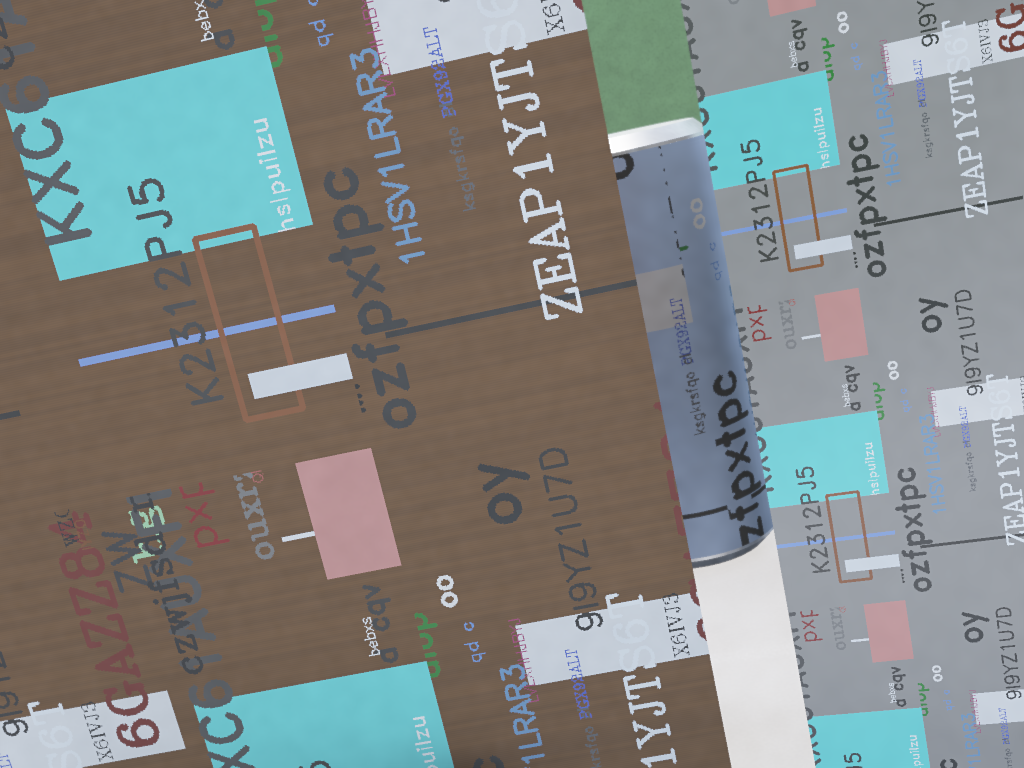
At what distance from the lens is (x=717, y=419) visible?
329 mm

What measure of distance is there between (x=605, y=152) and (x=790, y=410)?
53mm

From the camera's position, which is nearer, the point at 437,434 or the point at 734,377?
the point at 437,434

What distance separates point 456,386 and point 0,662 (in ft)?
0.348

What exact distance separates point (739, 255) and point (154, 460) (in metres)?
0.112

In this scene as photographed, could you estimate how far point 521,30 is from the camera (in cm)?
18.3

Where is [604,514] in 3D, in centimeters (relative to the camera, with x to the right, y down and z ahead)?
(1.7, 2.4, 20.2)

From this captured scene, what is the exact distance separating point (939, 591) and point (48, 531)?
0.161 m

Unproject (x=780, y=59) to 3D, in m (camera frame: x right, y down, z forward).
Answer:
(0.041, -0.050, 0.168)

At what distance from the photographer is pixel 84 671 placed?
214 millimetres

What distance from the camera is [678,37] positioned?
11.943ft

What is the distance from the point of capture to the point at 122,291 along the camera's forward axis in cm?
19.6

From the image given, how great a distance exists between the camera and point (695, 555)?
1.104ft

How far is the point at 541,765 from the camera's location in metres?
0.215

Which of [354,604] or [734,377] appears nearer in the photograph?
[354,604]

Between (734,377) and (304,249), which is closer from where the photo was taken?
(304,249)

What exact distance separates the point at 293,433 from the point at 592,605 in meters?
0.064

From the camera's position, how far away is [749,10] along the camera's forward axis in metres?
0.167

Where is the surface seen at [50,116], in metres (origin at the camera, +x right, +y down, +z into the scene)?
(-0.080, -0.046, 0.189)

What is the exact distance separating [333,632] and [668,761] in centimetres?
7.0

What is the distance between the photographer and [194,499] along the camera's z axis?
205 mm
